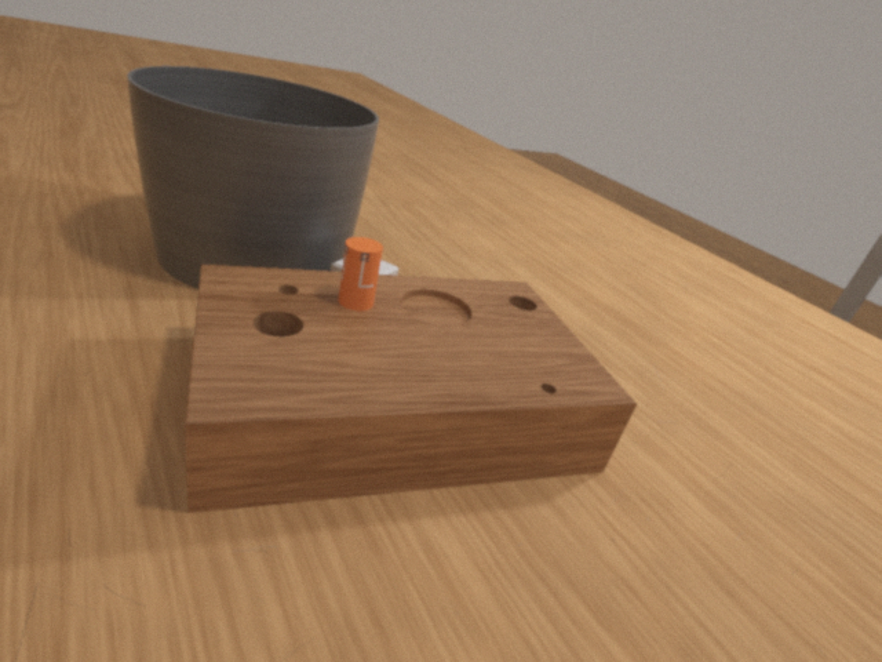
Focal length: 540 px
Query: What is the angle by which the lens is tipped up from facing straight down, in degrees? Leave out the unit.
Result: 60
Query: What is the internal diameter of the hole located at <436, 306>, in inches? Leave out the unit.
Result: 1.4
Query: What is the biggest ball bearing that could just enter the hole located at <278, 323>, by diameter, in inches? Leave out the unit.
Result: 0.8
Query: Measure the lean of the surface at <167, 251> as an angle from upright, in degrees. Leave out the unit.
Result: 8
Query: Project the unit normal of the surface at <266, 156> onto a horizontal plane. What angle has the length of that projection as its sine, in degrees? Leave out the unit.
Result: 87
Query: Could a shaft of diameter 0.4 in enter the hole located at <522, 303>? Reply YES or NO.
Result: YES
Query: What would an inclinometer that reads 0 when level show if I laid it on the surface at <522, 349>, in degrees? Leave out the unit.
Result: 0
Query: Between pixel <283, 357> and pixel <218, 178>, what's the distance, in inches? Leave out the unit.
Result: 4.8
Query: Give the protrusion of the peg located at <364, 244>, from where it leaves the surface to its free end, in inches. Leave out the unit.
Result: 1.2
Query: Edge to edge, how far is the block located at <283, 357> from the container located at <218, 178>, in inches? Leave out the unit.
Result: 1.4
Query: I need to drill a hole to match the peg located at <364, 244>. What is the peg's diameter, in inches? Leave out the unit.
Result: 0.7
